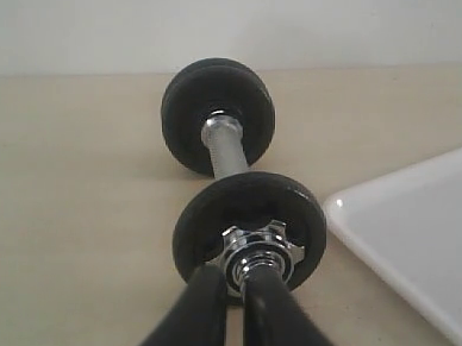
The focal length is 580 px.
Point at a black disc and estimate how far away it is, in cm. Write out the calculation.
Location: (216, 85)
Endpoints: (162, 130), (271, 100)
Size in pixels = √((271 − 162)² + (130 − 100)²) = 113 px
Real size ≈ 9.1 cm
Distance = focal length × real size ÷ size in pixels = 580 × 9.1 ÷ 113 = 46.7 cm
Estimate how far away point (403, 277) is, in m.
0.384
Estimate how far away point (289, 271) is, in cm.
33.7
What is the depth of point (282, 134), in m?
0.555
